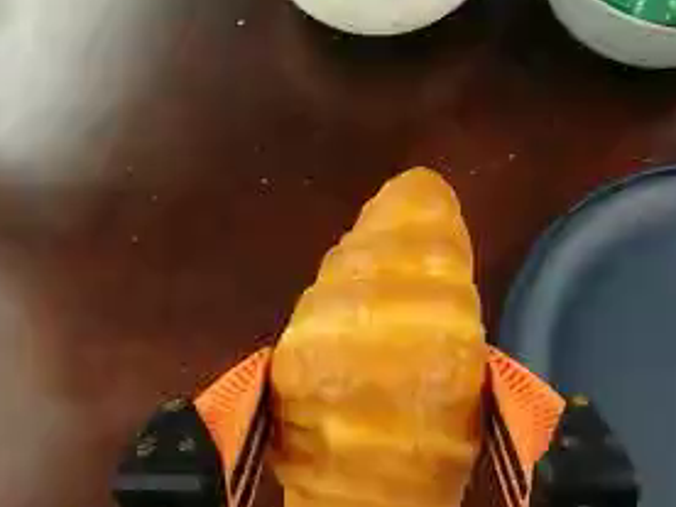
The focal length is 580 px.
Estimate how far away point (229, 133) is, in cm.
37.5
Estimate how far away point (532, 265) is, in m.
0.329
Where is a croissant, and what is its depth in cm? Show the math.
Location: (378, 363)
Edge pixels: (275, 405), (481, 405)
Apparent span = 481 - 275 = 206 px
Physical span ≈ 6.0 cm
Depth = focal length · physical span / apparent span = 580 · 6.0 / 206 = 16.9 cm
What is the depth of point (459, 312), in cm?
17.5
